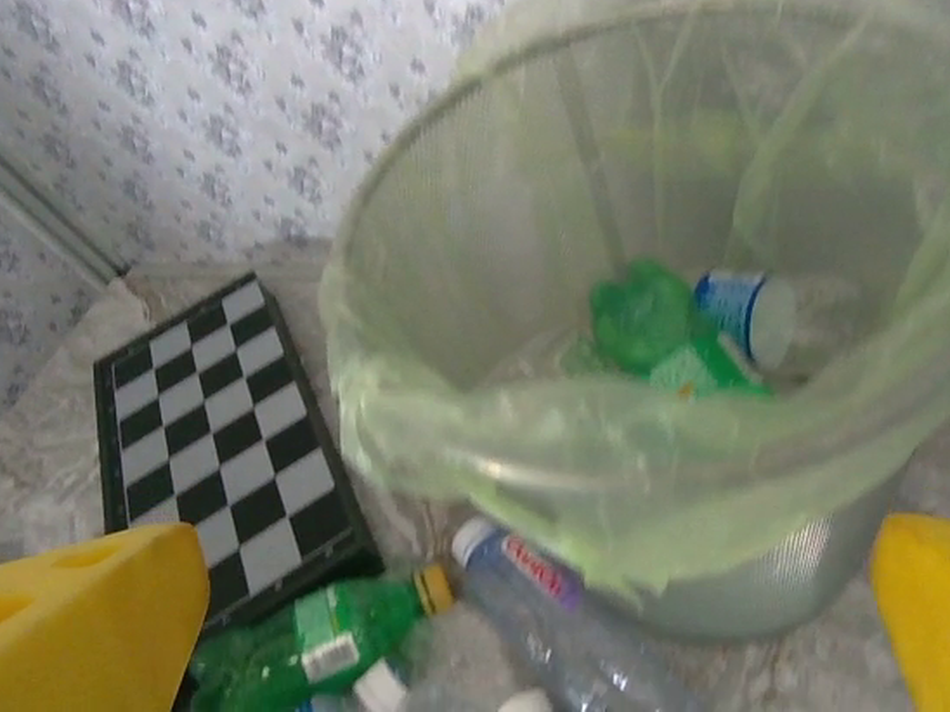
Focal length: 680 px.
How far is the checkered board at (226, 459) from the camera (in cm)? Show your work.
Physical size ≈ 19.0 cm
Opposite edges: (105, 510), (321, 420)
Size in the image = √((321 − 105)² + (510 − 420)²) = 234 px
Depth = focal length × physical size / size in the image = 680 × 19.0 / 234 = 55.2 cm
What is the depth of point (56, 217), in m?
0.80
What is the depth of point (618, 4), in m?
0.34
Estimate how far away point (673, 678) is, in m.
0.37
